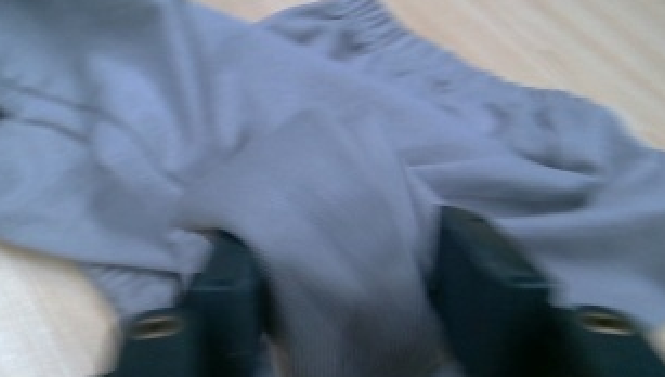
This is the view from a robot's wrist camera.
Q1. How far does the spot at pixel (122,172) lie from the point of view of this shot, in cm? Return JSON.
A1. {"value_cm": 17.1}

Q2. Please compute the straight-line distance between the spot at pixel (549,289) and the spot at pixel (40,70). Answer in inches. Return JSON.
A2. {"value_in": 8.3}

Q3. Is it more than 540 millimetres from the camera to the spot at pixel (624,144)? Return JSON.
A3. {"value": false}

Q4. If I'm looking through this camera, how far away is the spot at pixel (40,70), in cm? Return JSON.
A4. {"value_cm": 19.5}

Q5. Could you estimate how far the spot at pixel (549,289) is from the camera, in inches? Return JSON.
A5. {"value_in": 2.8}

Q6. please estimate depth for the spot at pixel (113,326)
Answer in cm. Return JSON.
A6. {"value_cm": 16.9}

